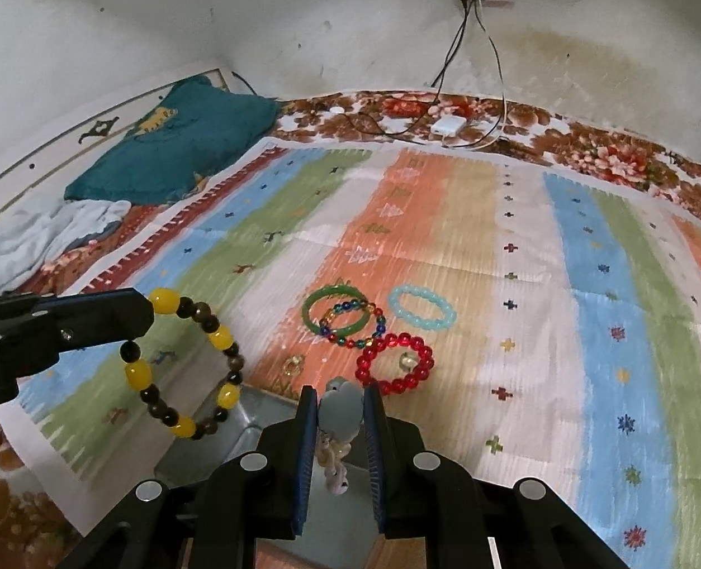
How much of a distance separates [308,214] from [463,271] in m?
0.261

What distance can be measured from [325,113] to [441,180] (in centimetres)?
55.1

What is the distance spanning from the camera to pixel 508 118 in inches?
31.99

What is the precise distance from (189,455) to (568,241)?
53.0cm

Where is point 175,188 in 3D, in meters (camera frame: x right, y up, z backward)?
(-0.370, 0.213, -0.650)

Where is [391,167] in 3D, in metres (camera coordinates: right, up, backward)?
(0.081, 0.235, -0.660)

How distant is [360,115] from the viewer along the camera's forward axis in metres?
0.939

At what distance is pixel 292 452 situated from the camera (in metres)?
0.080

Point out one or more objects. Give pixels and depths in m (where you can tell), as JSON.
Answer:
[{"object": "red bracelet", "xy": [394, 364]}, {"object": "green bangle", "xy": [336, 314]}, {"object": "grey metal tray", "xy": [235, 431]}, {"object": "multicoloured bead bracelet", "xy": [378, 325]}, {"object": "light-blue bracelet", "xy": [422, 308]}, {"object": "white charger", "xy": [448, 124], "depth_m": 0.846}]

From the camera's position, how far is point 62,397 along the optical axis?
10.60 inches

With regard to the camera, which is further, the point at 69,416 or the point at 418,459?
the point at 69,416

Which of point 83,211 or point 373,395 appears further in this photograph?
point 83,211

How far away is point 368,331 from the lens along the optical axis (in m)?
0.341

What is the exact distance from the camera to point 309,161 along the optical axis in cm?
73.1

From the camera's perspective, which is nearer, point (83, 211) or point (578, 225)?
point (578, 225)

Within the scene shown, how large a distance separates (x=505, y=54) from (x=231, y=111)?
81.7cm

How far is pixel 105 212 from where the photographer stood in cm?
62.3

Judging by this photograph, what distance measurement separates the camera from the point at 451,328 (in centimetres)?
33.4
